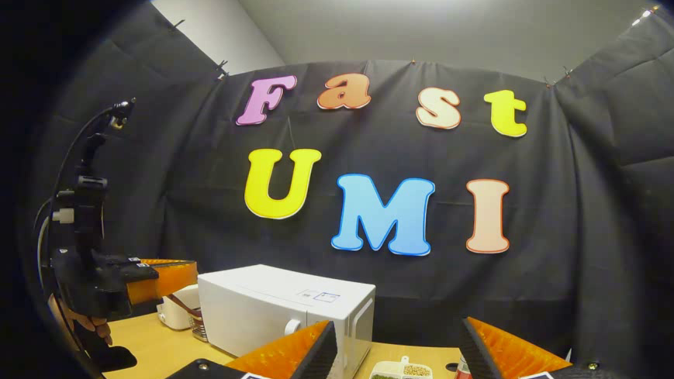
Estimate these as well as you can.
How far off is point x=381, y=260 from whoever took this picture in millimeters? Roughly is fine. 802
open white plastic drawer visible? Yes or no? no
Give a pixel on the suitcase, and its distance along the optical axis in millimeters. not in frame
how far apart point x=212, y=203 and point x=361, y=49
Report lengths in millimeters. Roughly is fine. 2256
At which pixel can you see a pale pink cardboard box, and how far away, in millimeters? no pale pink cardboard box visible
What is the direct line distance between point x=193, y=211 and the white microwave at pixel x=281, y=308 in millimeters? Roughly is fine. 861
